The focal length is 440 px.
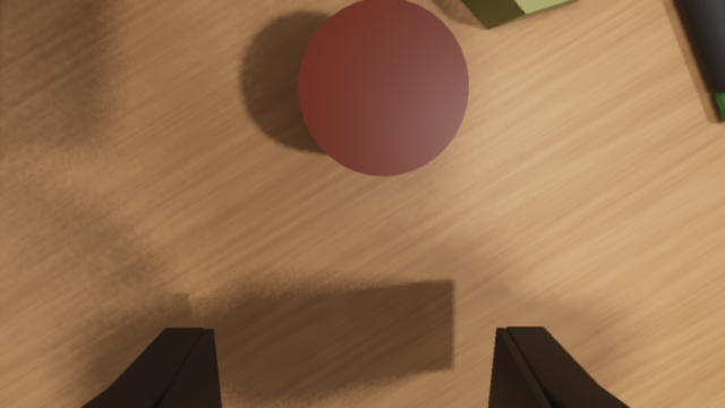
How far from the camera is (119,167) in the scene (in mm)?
89

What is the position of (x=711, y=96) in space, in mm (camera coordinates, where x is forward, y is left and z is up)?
(102, -82, 25)

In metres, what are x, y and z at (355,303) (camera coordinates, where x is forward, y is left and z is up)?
(0.102, 0.002, -0.023)

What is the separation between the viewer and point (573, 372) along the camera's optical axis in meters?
0.071

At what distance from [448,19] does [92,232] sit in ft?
0.284

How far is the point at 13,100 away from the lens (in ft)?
0.276

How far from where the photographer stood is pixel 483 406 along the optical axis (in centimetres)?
11.2

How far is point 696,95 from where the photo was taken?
0.101 m

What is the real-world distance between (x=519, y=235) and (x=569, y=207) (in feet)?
0.044

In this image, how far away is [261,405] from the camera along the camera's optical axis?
0.343 feet

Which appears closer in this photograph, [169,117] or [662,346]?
[169,117]

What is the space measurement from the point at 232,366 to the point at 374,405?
1.42 inches

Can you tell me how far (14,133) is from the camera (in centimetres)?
8.5

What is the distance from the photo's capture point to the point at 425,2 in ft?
0.293

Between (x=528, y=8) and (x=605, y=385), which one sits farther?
(x=605, y=385)

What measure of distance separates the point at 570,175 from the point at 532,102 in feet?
0.064

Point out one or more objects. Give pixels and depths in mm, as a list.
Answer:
- cap [383,86]: 69 mm
